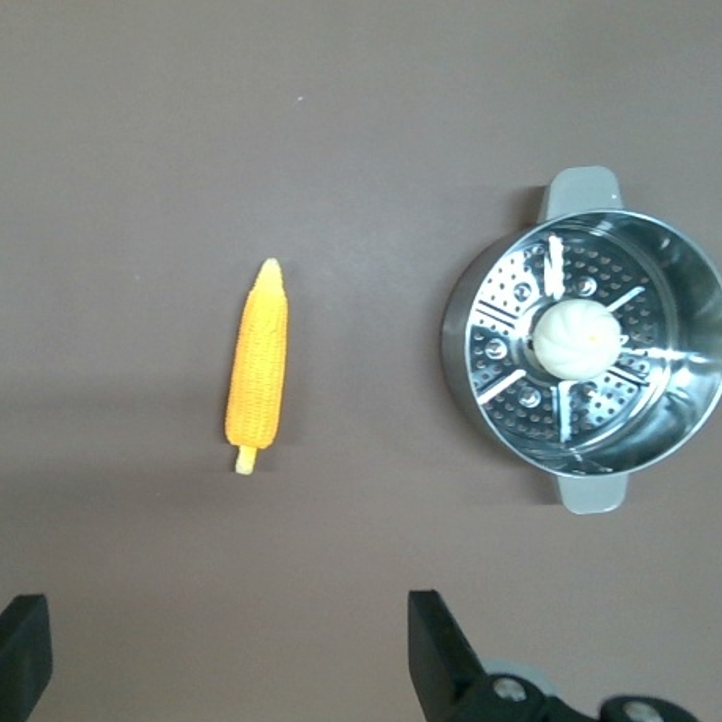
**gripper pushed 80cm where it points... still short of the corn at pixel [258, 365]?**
no

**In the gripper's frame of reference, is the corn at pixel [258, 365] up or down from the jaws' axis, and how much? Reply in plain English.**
2.7cm up relative to the gripper axis.

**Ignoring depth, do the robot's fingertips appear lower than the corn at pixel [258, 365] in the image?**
Yes.

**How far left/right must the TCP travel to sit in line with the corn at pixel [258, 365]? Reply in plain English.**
From here, 0.3cm to the right.

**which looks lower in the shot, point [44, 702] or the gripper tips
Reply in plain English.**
Point [44, 702] is lower in the shot.

